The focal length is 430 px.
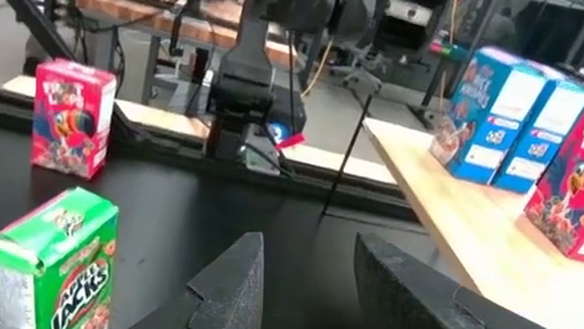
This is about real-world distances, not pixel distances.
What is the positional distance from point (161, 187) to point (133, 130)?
10.3 cm

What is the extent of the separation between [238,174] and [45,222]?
1.271ft

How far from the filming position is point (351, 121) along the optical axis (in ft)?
12.049

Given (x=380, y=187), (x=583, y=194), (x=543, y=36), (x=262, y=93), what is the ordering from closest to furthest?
(x=583, y=194) → (x=262, y=93) → (x=380, y=187) → (x=543, y=36)

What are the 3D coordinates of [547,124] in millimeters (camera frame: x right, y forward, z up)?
(251, 432, 39)

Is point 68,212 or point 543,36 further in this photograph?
point 543,36

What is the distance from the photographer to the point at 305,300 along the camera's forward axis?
1.431ft

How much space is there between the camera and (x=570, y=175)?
14.97 inches

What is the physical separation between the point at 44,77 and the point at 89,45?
127.3 centimetres

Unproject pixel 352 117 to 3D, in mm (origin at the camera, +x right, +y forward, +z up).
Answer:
(522, 3808, 407)

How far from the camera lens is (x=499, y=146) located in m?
0.440

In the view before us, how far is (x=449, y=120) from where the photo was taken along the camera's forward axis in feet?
1.588

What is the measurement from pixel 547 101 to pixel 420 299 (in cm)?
42.4

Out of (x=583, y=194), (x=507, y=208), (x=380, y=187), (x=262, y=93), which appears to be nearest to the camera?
(x=583, y=194)

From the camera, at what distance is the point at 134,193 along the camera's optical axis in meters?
0.514

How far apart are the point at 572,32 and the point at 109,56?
449.7 centimetres

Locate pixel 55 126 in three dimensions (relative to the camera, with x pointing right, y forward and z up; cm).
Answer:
(-26.7, 47.7, 4.2)

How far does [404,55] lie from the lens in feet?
1.066

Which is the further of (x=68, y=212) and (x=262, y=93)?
(x=262, y=93)

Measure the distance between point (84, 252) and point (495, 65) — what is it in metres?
0.399

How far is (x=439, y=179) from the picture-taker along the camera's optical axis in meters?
0.437

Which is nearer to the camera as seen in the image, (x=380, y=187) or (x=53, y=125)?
(x=53, y=125)

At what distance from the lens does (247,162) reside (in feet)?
2.057
